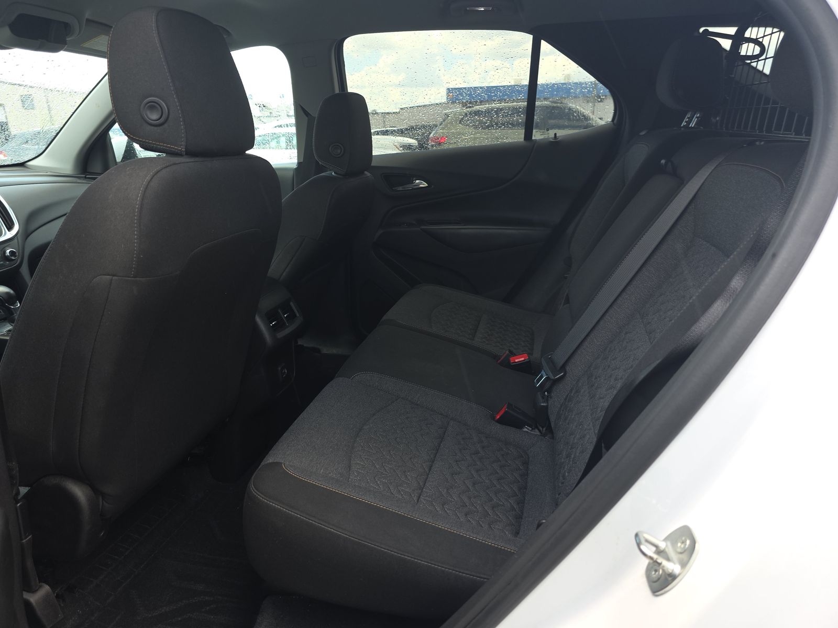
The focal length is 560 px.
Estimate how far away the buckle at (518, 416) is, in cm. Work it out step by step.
Opposite edges: (495, 415), (536, 428)
Physical size ≈ 9.0 cm
Size in pixels = sqrt((536 - 495)^2 + (428 - 415)^2) = 43 px
Distance = focal length * physical size / size in pixels = 560 * 9.0 / 43 = 117.2 cm
